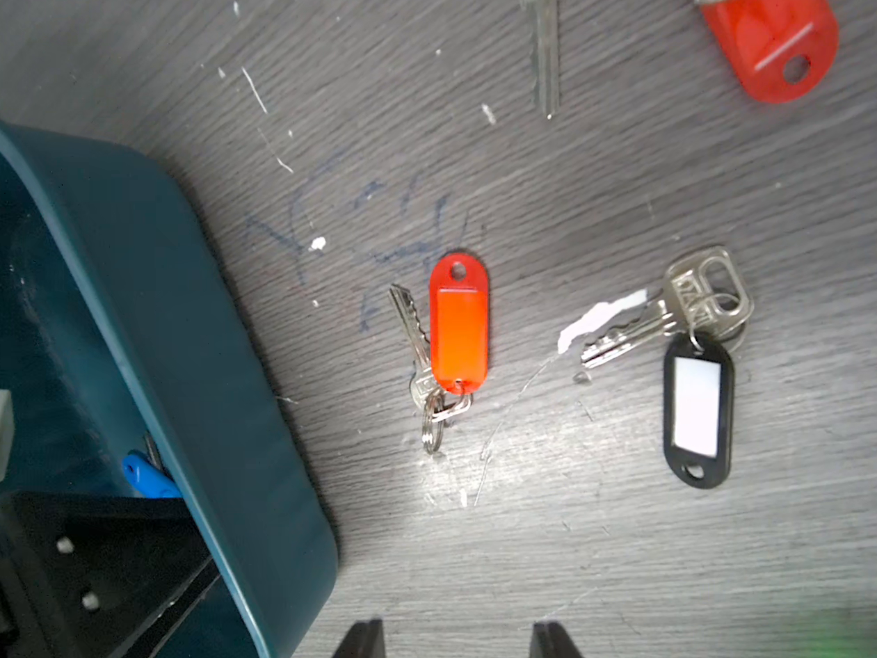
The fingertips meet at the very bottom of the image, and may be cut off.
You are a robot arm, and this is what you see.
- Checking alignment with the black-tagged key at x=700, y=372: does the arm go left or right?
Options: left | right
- right
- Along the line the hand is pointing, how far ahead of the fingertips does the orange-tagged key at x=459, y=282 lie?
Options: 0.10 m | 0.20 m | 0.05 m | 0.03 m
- 0.10 m
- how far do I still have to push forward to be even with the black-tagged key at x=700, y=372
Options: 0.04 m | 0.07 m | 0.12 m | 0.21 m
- 0.07 m
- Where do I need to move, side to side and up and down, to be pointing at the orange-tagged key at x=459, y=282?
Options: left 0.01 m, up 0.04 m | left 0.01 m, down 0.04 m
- left 0.01 m, up 0.04 m
